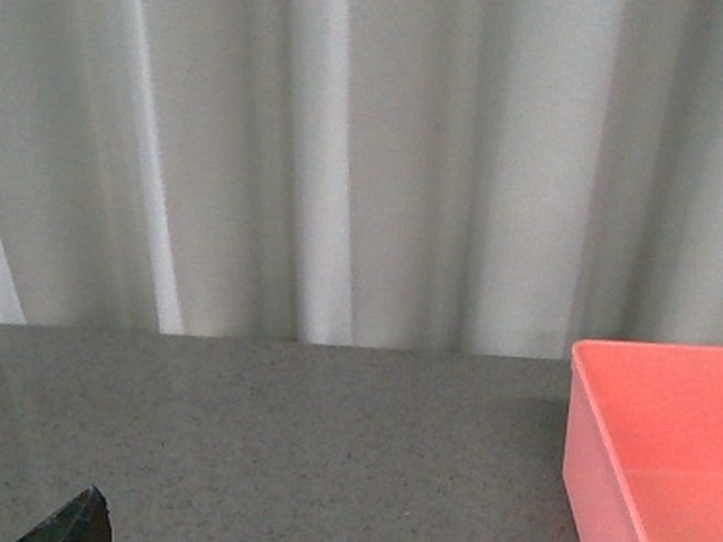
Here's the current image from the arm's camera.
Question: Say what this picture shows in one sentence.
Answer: A pink plastic bin sits at the right of a grey surface in front of a pale curtain, with a dark pointed tip poking in at the lower left.

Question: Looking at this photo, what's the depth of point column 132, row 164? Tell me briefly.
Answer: 68.1 cm, roughly.

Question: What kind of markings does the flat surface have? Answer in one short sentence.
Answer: It is covered in small, fine speckles.

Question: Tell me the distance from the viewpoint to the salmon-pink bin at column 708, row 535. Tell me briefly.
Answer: 49.5 cm or so.

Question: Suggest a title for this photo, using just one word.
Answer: Bin

